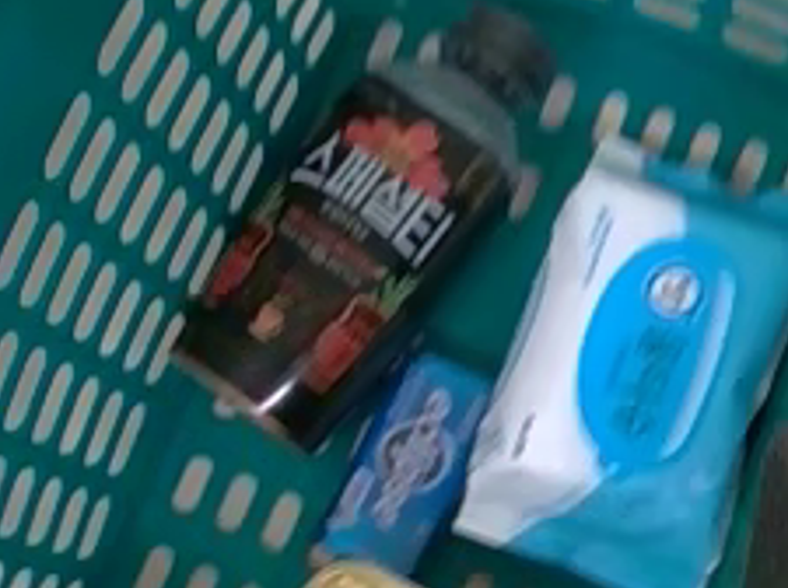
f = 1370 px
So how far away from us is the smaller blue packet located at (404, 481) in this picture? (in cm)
About 46.8 cm.
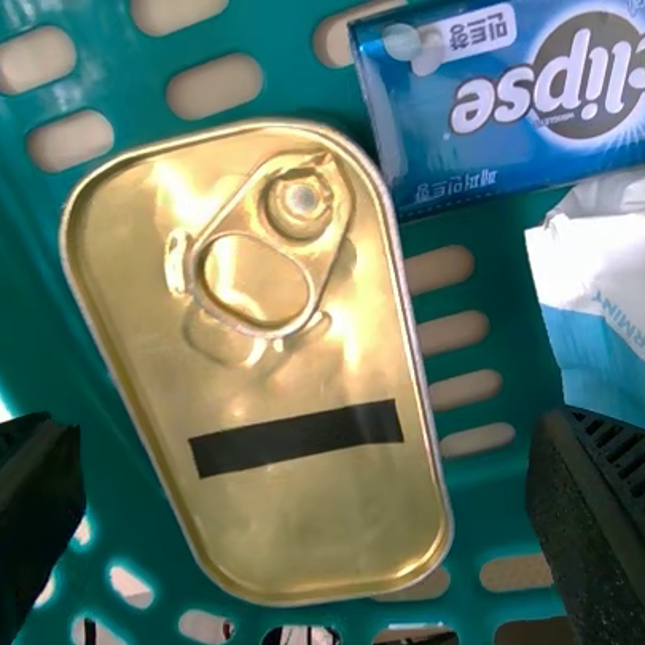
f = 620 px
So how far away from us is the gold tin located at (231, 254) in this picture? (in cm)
About 10.4 cm.
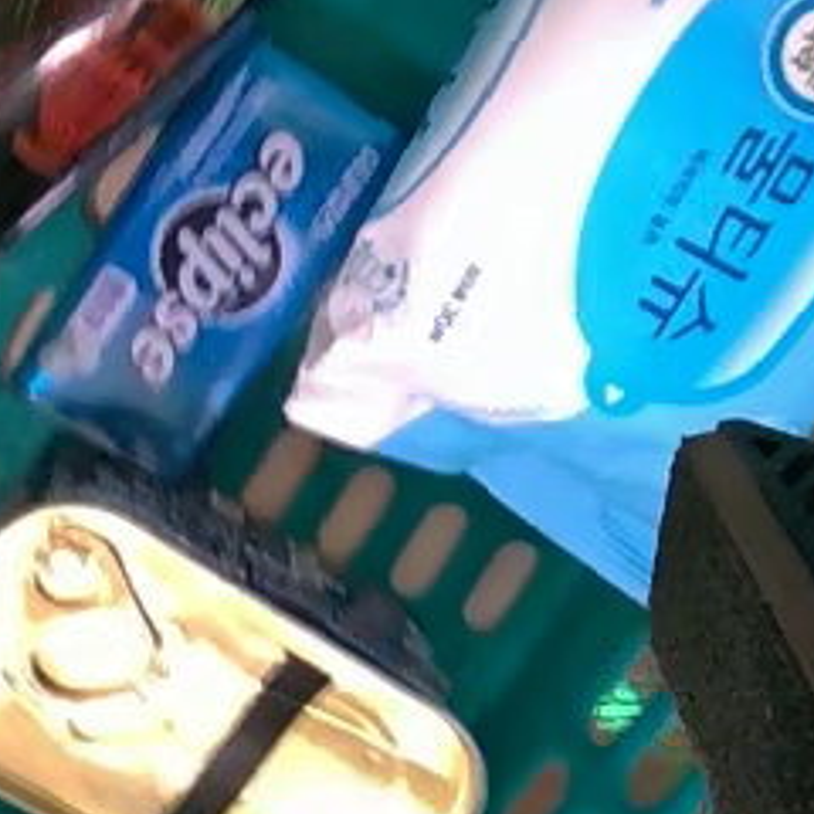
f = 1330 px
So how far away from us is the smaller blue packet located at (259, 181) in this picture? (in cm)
About 22.9 cm.
